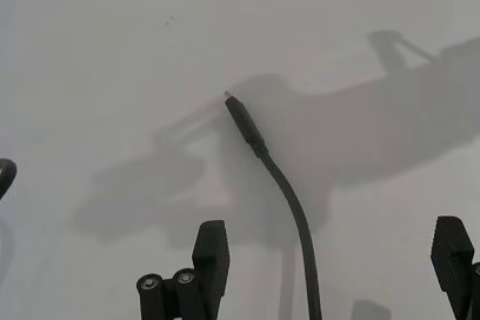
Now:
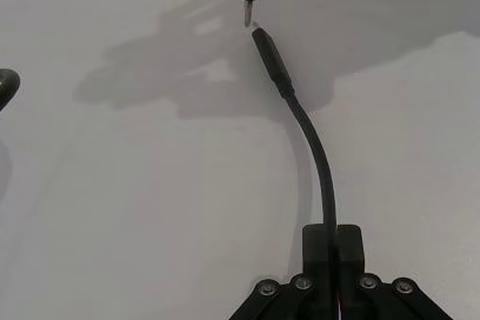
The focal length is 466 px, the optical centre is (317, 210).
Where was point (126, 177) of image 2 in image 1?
[119, 245]
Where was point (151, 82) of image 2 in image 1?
[137, 155]
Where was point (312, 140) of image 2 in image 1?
[287, 195]
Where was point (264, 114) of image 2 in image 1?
[242, 175]
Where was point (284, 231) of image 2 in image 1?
[268, 282]
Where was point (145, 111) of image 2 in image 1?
[133, 182]
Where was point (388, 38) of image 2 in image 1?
[350, 94]
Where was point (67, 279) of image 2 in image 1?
out of view
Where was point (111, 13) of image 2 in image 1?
[96, 94]
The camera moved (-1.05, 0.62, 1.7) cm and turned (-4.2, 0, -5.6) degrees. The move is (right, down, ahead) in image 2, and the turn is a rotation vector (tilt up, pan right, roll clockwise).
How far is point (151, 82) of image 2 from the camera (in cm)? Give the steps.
In image 1: (137, 155)
Lens distortion: small
Without the rotation = (137, 155) rotated by (4.2, 0, 5.6) degrees = (143, 102)
Disparity in y = 102 − 82 = 20 px
Pixels from centre = 102 − 210 = -108 px
Depth = (focal length × move down − pixels from centre × move ahead) ÷ disparity = (466 × 0.62 − (-108) × 1.7) ÷ 20 = (288.92 − (-183.6)) ÷ 20 = 472.52 ÷ 20 = 23.6 cm
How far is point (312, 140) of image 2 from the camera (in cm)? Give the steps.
In image 1: (287, 195)
Lens distortion: small
Without the rotation = (287, 195) rotated by (4.2, 0, 5.6) degrees = (290, 158)
Disparity in x = 290 − 312 = -22 px
Pixels from centre = 290 − 317 = -27 px
Depth = (focal length × move right − pixels from centre × move ahead) ÷ disparity = (466 × (-1.05) − (-27) × 1.7) ÷ (-22) = (-489.3 − (-45.9)) ÷ (-22) = -443.4 ÷ (-22) = 20.2 cm
